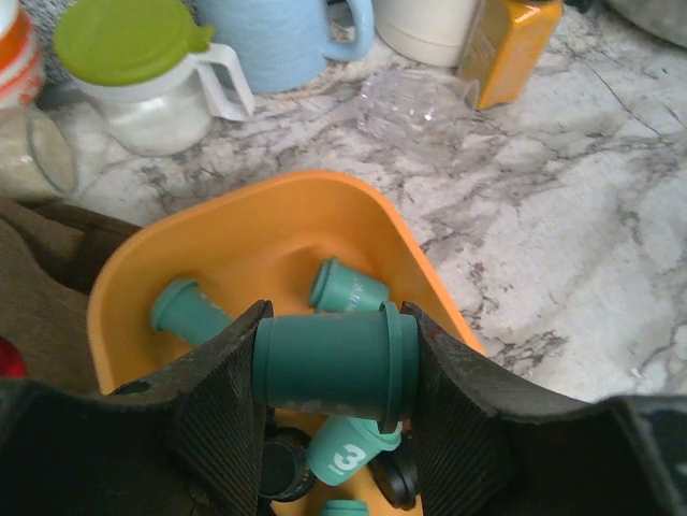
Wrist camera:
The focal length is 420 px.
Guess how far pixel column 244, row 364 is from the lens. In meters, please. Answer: approximately 0.099 m
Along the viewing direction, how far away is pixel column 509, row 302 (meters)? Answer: approximately 0.273 m
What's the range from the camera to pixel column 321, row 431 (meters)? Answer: approximately 0.207 m
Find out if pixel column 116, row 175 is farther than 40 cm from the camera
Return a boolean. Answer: false
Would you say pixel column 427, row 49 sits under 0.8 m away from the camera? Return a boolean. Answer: true
